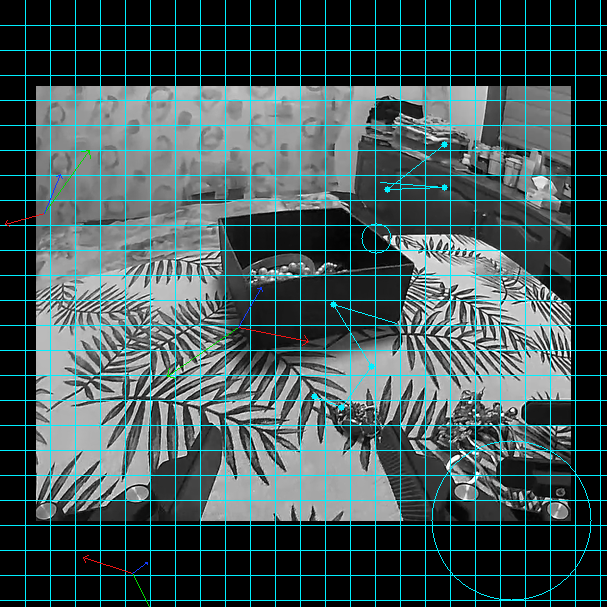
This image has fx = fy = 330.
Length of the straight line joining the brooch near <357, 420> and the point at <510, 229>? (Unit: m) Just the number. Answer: 1.365
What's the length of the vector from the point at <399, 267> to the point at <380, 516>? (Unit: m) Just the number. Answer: 0.169
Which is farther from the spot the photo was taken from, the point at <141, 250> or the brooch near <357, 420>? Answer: point at <141, 250>
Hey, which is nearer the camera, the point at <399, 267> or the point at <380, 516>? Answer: point at <380, 516>
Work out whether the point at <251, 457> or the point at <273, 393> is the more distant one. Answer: point at <273, 393>
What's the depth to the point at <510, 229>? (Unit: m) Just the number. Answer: 1.180
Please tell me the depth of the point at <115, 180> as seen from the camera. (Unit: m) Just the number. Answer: 1.677
